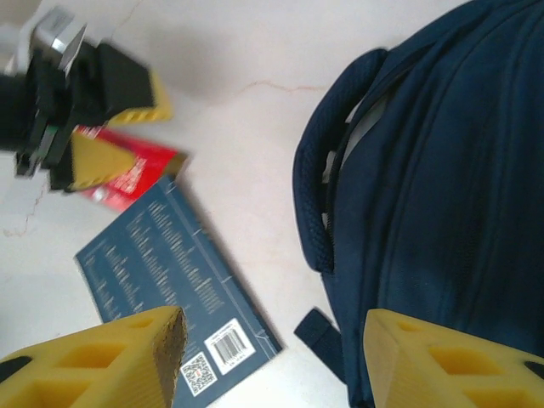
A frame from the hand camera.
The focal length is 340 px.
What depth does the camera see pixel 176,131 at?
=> The camera is 0.337 m from pixel 176,131.
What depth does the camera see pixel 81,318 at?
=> The camera is 0.329 m from pixel 81,318.
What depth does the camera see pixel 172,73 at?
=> The camera is 0.357 m from pixel 172,73.
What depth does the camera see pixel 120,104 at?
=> The camera is 0.225 m from pixel 120,104.
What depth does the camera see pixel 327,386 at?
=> The camera is 0.236 m from pixel 327,386.
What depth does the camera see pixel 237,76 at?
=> The camera is 0.324 m from pixel 237,76.
